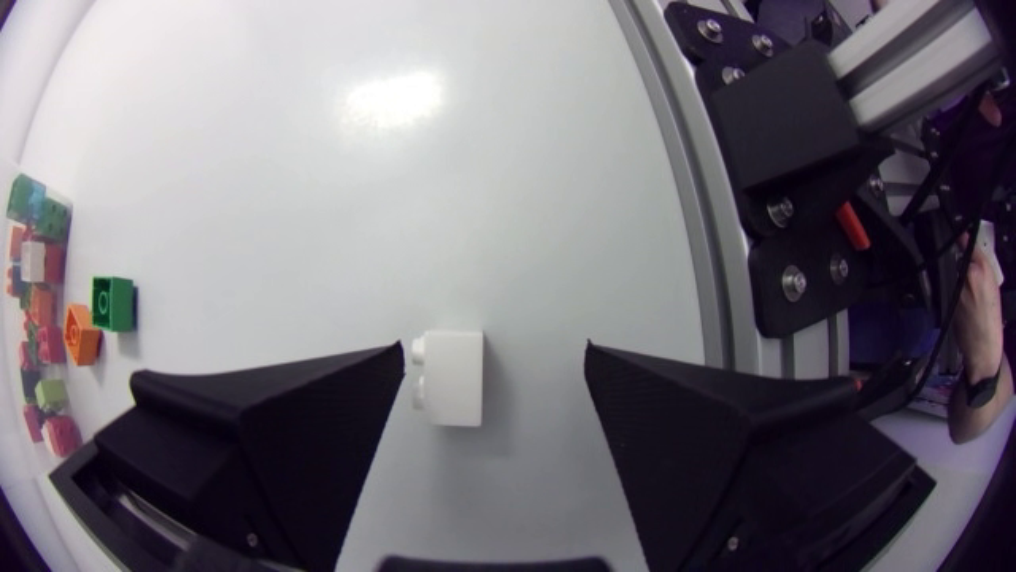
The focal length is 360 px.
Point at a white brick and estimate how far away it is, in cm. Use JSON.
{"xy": [450, 377], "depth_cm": 11.1}
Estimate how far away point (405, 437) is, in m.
0.14
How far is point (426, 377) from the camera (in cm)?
11.1
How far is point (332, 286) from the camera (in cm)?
14.3
